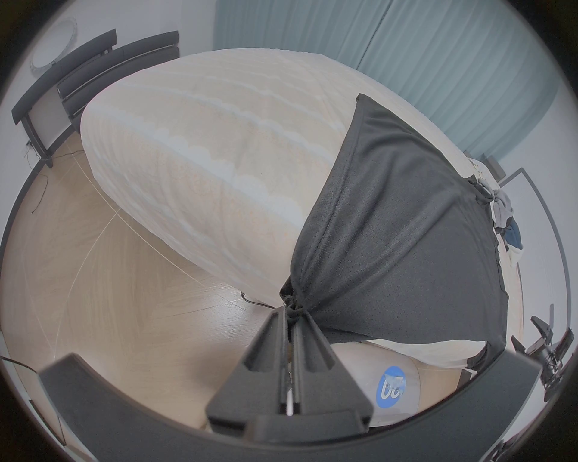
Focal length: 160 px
[request] Calculate the distance from point x=244, y=331 to point x=298, y=108. In cm, please. A rough figure will do. Digits only.
[reply] 55
[request] Depth to point x=235, y=316, please. In cm, please. A rough figure will do. Digits only.
[reply] 43
[request] Is it point x=298, y=108 or point x=244, y=331 that's closer to the camera?
[reply] point x=298, y=108
